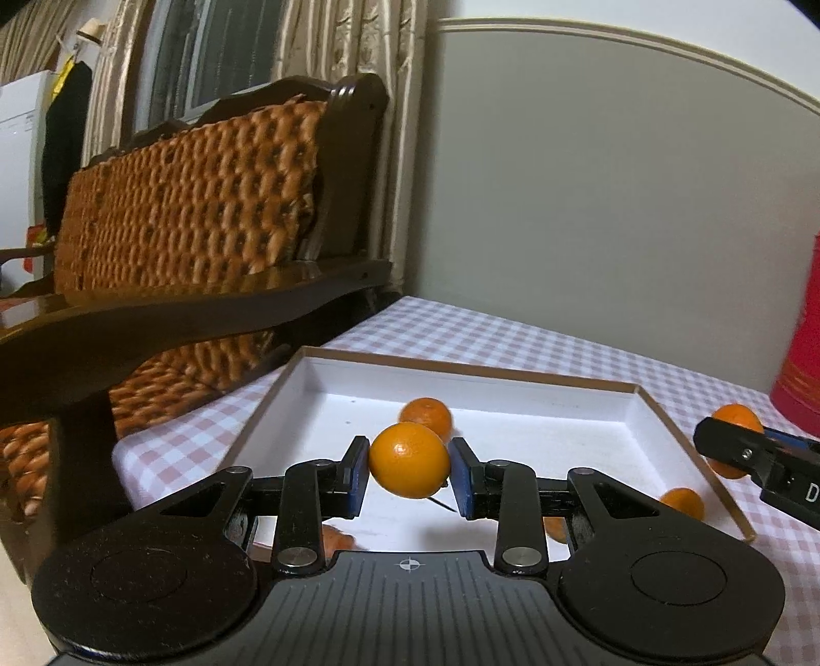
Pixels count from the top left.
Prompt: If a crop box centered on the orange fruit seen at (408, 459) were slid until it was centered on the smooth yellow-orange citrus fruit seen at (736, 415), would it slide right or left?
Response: Right

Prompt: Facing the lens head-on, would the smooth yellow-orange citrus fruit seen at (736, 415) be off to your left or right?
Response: Left

